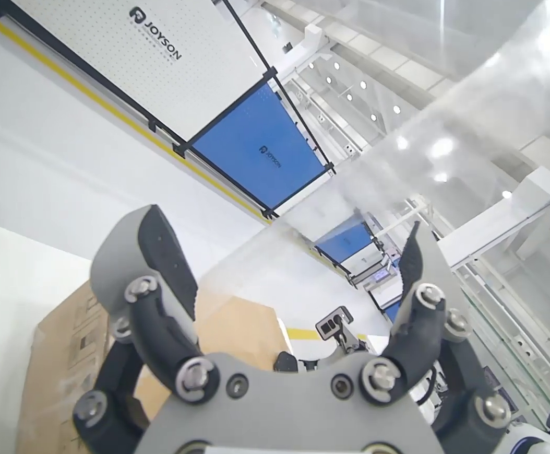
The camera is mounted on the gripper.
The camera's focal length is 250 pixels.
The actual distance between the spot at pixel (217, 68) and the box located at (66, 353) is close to seven feet.
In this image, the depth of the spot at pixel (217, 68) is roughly six feet.
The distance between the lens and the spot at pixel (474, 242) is twenty feet.
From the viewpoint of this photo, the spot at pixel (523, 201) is nineteen feet away.
